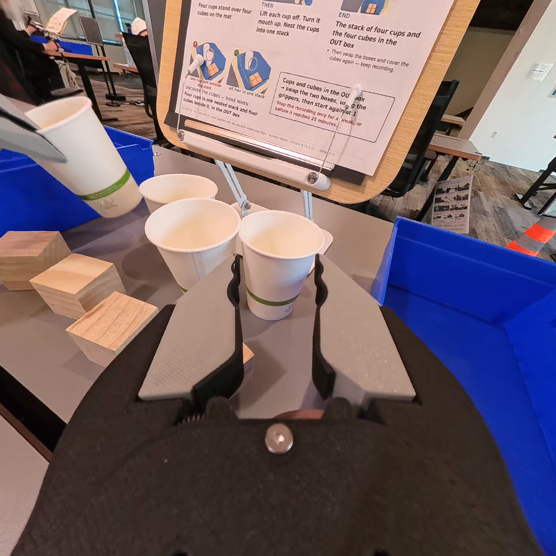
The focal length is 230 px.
Find the real distance, not the image one, between the spot at pixel 71,220 and the spot at pixel 236,145. Reply in plain English.
A string stretched from the spot at pixel 71,220 to the spot at pixel 236,145 would measure 29.4 centimeters.

How far from the camera would you say the spot at pixel 290,335 is? Reply in plain English.
In camera coordinates, the spot at pixel 290,335 has a depth of 27.8 centimeters.

Of the two, the spot at pixel 140,107 and the spot at pixel 71,220, which one is farther back? Reply in plain English.
Between the spot at pixel 140,107 and the spot at pixel 71,220, the greater distance from the camera belongs to the spot at pixel 140,107.

how far away is the spot at pixel 236,145 from the camera in this shot
Reply in plain English.
The distance from the camera to the spot at pixel 236,145 is 29.4 centimeters.

delta depth the spot at pixel 487,317 vs the spot at pixel 255,62? Reply in plain English.
How much farther the spot at pixel 487,317 is than the spot at pixel 255,62 from the camera: 7.2 centimeters.

What's the z-distance of the spot at pixel 40,70 from the camera? Reply in plain English.
The spot at pixel 40,70 is at a depth of 290.6 centimeters.

Quick check: how far is the spot at pixel 290,335 from the spot at pixel 140,107? Reply in plain English.
Between the spot at pixel 290,335 and the spot at pixel 140,107, the distance is 610.1 centimeters.

